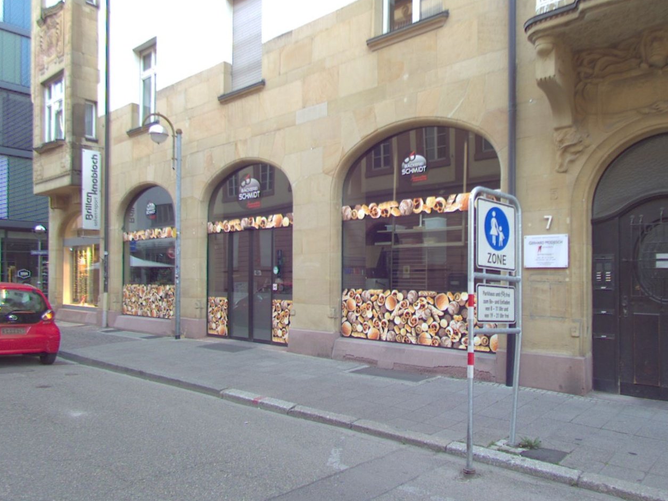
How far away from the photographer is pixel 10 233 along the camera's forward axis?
28.0m

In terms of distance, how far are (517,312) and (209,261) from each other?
28.0ft

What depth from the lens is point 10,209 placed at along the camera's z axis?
2762cm

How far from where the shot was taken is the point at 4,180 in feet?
90.4

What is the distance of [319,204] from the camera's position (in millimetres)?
9305

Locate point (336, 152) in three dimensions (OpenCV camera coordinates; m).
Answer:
(0.05, -1.61, 9.06)

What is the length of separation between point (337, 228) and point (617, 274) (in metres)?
4.42

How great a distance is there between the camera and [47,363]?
9741mm

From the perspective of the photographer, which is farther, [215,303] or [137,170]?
[137,170]

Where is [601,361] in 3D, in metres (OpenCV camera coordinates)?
(3.26, 1.31, 6.36)

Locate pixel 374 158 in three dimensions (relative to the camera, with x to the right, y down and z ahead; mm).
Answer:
(813, -1776, 10639)

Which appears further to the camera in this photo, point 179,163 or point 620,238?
point 179,163

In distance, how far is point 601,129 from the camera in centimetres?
621

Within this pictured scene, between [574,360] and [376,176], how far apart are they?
6997 mm

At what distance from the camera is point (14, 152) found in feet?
91.1

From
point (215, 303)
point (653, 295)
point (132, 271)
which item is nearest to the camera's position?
point (653, 295)

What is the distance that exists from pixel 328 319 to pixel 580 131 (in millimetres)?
4825

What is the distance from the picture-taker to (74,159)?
594 inches

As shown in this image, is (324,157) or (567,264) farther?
(324,157)

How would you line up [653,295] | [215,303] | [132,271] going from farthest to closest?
[132,271], [215,303], [653,295]

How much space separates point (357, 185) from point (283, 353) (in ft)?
10.6

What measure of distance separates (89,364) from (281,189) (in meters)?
6.55

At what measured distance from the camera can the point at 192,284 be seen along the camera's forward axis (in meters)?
12.0
